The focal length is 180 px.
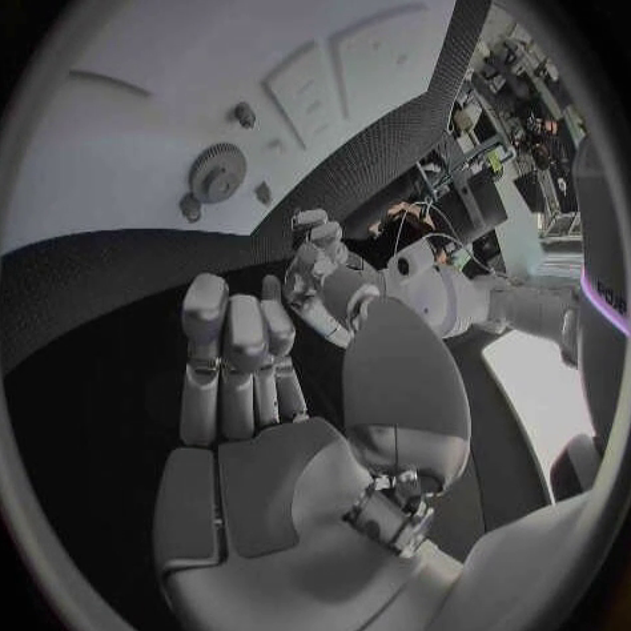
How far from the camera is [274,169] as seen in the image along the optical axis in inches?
8.06

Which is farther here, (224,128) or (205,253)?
(205,253)

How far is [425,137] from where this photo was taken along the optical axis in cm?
33.9

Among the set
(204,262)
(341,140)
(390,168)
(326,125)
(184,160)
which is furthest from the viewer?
(390,168)

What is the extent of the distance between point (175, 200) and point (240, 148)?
8.0 cm

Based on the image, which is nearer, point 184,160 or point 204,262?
point 184,160

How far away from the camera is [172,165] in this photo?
10.3cm

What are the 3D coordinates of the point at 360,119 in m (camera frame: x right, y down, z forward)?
(0.066, -0.224, 0.194)

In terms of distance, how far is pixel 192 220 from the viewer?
15.3 centimetres

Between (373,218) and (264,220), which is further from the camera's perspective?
(373,218)

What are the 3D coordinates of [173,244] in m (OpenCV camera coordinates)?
(-0.190, -0.078, 0.189)

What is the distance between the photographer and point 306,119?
151 mm

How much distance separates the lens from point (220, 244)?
0.278 meters

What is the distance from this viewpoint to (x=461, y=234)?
876mm

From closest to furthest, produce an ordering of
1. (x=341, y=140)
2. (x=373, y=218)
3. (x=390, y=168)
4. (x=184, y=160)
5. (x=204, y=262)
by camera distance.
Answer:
(x=184, y=160)
(x=341, y=140)
(x=204, y=262)
(x=390, y=168)
(x=373, y=218)

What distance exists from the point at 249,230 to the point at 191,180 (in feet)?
0.595

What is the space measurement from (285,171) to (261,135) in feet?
0.268

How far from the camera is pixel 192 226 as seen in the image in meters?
0.188

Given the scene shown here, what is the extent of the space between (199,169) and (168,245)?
0.114 m

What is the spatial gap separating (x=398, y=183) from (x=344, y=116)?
109.7 centimetres

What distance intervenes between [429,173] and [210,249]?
1.495 meters

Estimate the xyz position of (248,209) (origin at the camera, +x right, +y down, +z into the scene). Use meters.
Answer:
(-0.103, -0.131, 0.247)

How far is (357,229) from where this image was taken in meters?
1.454
